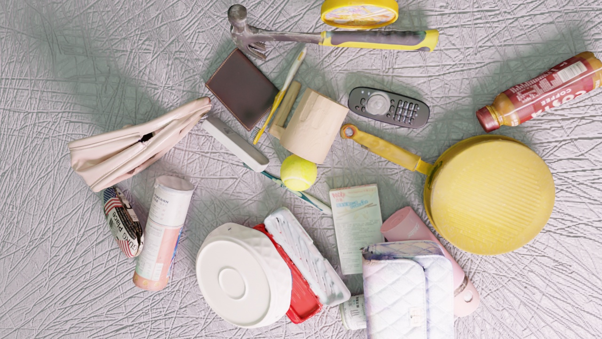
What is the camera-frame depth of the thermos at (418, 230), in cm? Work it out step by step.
Edge pixels: (391, 214), (475, 310)
True size across the view ≈ 21.3 cm
Size in the image = √((475 - 391)² + (310 - 214)²) = 128 px
Focal length ≈ 430 px
Depth = focal length · true size / size in the image = 430 · 21.3 / 128 = 71.6 cm
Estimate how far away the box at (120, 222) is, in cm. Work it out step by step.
Edge pixels: (106, 188), (137, 256)
True size across the view ≈ 14.4 cm
Size in the image = √((137 - 106)² + (256 - 188)²) = 75 px
Depth = focal length · true size / size in the image = 430 · 14.4 / 75 = 82.6 cm
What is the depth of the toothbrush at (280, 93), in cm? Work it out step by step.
Edge pixels: (305, 47), (254, 144)
True size across the view ≈ 19.1 cm
Size in the image = √((305 - 254)² + (144 - 47)²) = 110 px
Depth = focal length · true size / size in the image = 430 · 19.1 / 110 = 74.7 cm
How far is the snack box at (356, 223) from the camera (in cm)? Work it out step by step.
Edge pixels: (348, 187), (360, 273)
True size across the view ≈ 15.6 cm
Size in the image = √((360 - 348)² + (273 - 187)²) = 87 px
Depth = focal length · true size / size in the image = 430 · 15.6 / 87 = 77.1 cm
